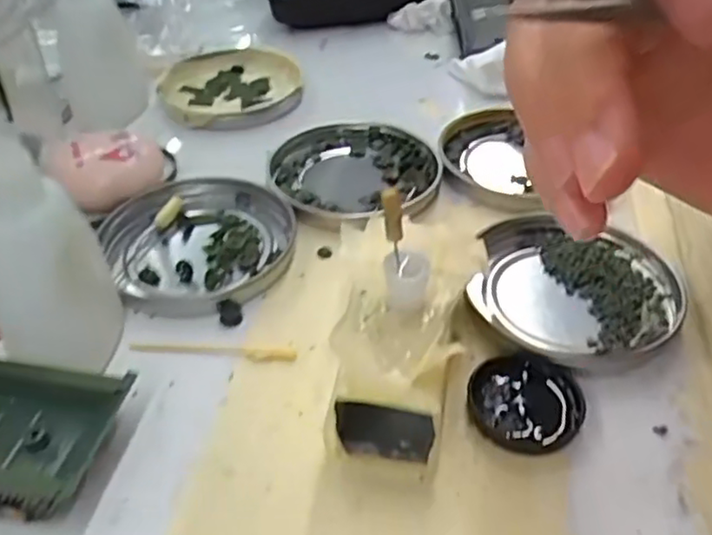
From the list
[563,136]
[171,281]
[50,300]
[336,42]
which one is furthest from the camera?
[336,42]

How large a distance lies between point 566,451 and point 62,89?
0.314 m

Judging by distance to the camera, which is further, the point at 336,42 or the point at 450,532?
the point at 336,42

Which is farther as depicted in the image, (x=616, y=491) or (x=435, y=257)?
(x=435, y=257)

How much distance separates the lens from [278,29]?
0.455 m

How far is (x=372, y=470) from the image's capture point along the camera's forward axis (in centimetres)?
20.0

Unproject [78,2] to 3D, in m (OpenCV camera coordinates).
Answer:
(-0.135, -0.129, 0.328)

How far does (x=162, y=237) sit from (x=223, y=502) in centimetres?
12.9

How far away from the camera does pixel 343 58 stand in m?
0.426

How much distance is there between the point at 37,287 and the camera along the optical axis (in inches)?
8.25

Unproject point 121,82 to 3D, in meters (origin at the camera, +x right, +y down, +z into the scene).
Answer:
(-0.128, -0.101, 0.368)

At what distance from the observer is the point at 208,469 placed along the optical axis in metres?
0.204

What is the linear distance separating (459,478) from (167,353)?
0.358ft

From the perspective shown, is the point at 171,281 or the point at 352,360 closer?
the point at 352,360

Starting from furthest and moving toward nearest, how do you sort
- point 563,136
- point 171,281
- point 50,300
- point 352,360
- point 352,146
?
point 352,146, point 171,281, point 50,300, point 352,360, point 563,136

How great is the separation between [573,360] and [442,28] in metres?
0.294

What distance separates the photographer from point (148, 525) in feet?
0.625

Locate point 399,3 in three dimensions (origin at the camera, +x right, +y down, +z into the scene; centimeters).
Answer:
(2.9, -17.6, 44.9)

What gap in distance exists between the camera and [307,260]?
274mm

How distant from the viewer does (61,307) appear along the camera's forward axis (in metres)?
0.213

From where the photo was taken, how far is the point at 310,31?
1.503 ft

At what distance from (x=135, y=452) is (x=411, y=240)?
0.366ft

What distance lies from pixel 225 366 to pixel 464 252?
90 millimetres
